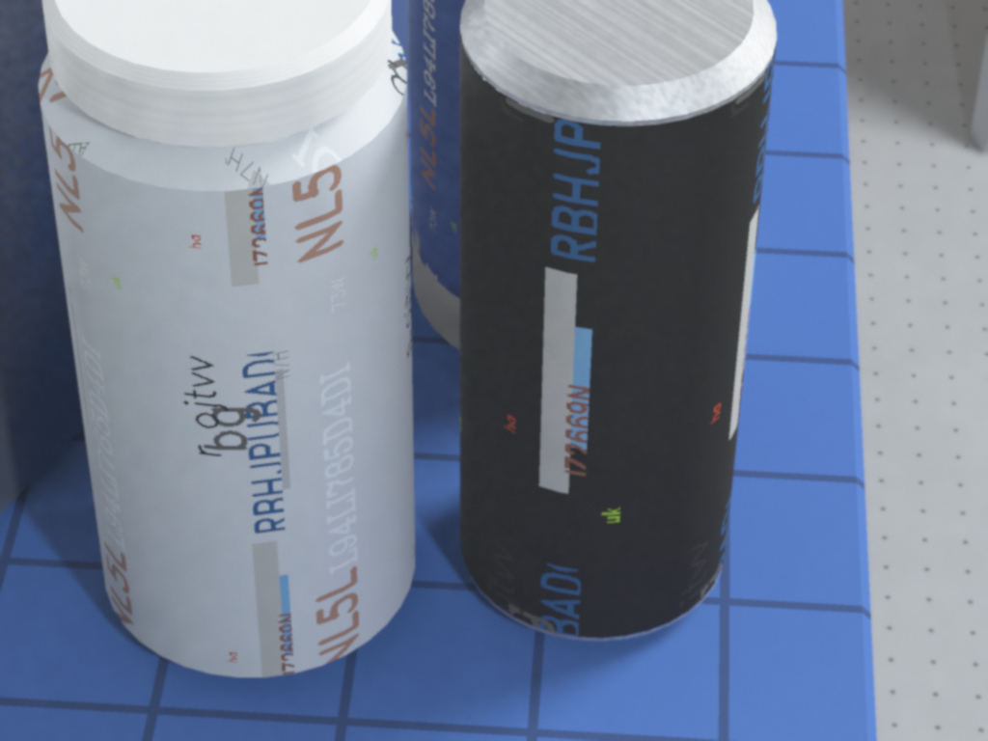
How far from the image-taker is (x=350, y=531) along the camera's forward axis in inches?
19.09

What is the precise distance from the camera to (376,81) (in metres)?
0.436

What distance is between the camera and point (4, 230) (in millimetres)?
502

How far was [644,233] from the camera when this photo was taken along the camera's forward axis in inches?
17.41

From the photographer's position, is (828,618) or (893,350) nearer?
(828,618)

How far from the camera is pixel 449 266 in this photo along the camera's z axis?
564 millimetres

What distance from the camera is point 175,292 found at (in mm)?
437

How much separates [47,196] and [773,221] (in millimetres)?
180

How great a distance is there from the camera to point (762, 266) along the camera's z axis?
599mm

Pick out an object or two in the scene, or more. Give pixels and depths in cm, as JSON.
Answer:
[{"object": "can", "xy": [605, 299], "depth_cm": 45.2}]

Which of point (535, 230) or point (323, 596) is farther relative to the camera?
point (323, 596)

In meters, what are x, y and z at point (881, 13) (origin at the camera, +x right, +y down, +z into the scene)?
(0.251, -0.232, 1.723)

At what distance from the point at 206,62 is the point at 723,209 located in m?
0.093

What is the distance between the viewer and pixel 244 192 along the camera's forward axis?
42.2 cm

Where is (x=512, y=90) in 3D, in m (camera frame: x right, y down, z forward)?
(0.003, -0.045, 0.431)

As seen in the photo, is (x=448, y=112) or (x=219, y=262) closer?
(x=219, y=262)

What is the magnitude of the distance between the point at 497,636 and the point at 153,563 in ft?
0.236

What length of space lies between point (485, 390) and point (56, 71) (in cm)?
10.2
